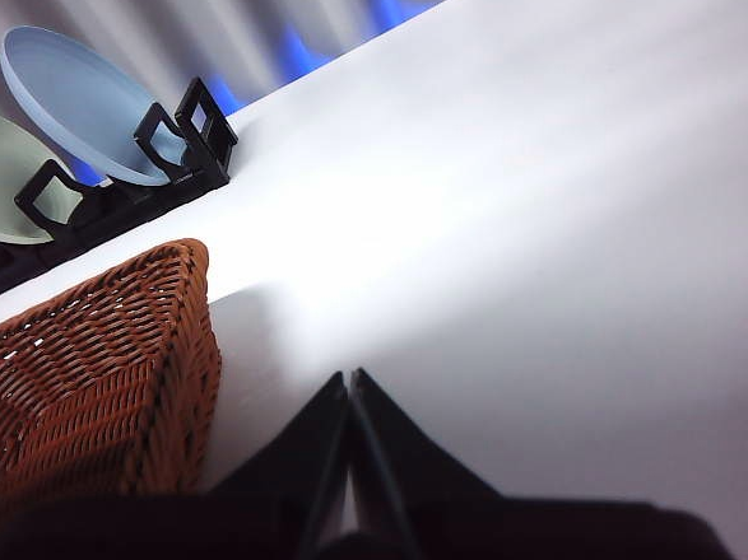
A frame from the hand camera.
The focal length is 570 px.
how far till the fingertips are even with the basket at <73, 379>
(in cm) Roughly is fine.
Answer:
22cm along the approach axis.
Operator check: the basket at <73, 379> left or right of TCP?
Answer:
left
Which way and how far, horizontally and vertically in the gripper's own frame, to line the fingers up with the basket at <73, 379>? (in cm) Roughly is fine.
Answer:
Move the gripper 18cm left and 12cm down.
